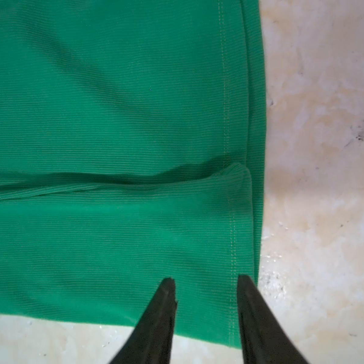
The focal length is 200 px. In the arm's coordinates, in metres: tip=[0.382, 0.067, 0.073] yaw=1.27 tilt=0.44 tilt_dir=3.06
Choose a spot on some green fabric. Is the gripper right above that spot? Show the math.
Green fabric: pixel (68, 126)
Going straight down, the gripper lands at: (210, 249)
Error right in the picture ≈ -0.104 m
Error up in the picture ≈ 0.083 m
Picture right, in the arm's axes = (cos(yaw), sin(yaw)) = (cos(1.27), sin(1.27)) = (0.296, 0.955)
Picture up, in the arm's axes = (-sin(yaw), cos(yaw)) = (-0.955, 0.296)
Move = error right × picture right + error up × picture up = -0.104 × (0.296, 0.955) + 0.083 × (-0.955, 0.296) = (-0.110, -0.075) m
New position = tip + move = (0.382, 0.067) + (-0.110, -0.075) = (0.272, -0.008) m
Length of the move = √((-0.110)² + (-0.075)²) = 0.133 m
Lined up (within 0.02 m)? 0.133 ≥ 0.02, so no
